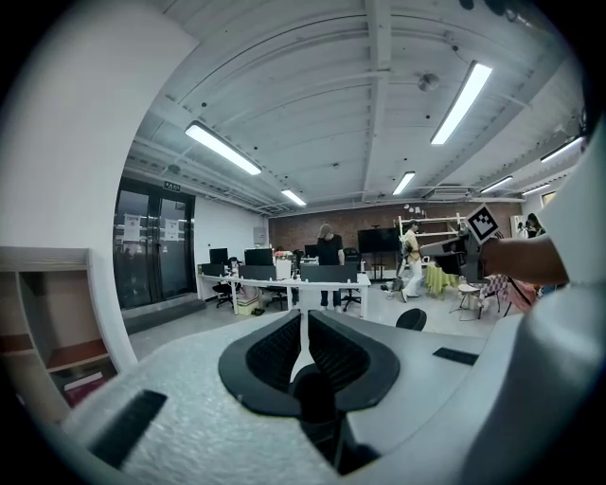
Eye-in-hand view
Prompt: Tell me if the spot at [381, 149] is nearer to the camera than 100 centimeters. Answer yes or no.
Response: No

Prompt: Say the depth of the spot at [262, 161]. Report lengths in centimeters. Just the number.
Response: 238.6

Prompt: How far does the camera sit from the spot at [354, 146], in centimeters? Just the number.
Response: 203.3

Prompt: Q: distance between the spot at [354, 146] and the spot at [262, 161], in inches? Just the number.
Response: 64.1

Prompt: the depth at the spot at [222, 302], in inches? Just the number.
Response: 115.6

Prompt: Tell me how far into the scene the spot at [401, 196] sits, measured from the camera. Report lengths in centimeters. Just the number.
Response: 414.1

